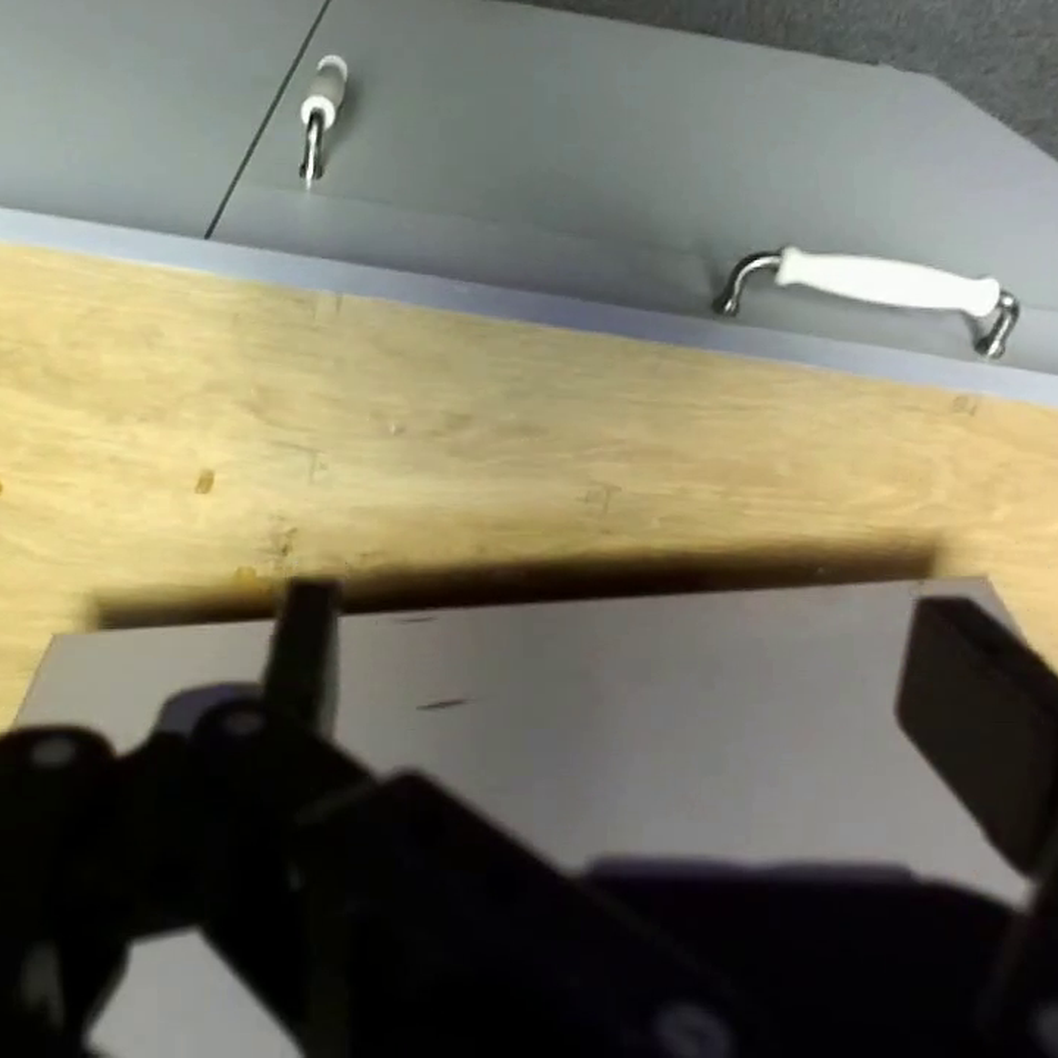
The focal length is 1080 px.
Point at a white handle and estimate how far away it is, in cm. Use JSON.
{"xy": [879, 281], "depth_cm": 52.5}
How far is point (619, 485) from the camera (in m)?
0.475
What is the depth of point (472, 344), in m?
0.442
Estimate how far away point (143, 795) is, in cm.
11.2
